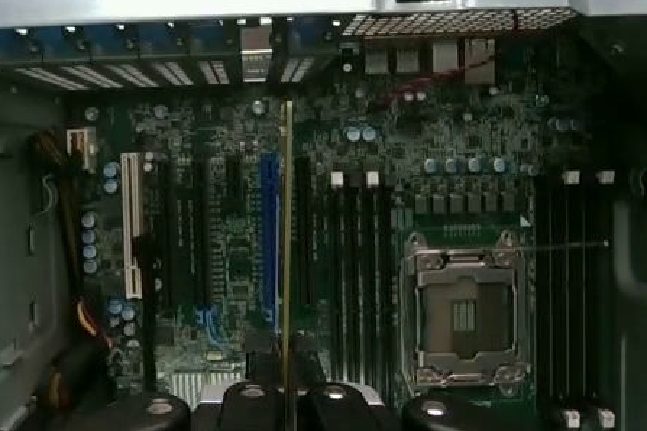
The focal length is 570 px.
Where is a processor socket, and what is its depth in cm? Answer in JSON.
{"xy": [466, 294], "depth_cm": 34.2}
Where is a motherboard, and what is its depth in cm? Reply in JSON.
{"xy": [430, 143], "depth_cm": 34.3}
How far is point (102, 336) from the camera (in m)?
0.30
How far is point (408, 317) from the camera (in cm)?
34.4
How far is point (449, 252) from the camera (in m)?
0.34
